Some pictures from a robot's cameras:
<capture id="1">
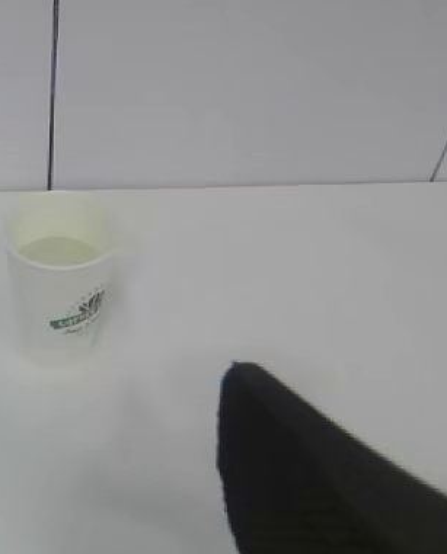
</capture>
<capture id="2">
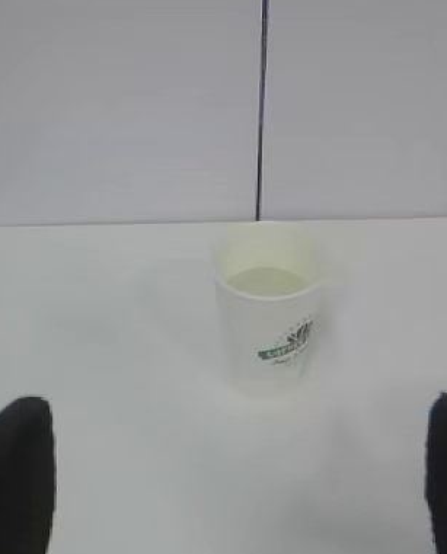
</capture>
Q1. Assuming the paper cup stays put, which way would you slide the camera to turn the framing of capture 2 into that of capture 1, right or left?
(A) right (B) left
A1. A

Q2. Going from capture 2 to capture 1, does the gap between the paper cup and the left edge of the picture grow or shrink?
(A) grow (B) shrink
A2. B

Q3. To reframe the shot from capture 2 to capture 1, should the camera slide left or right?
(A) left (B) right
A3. B

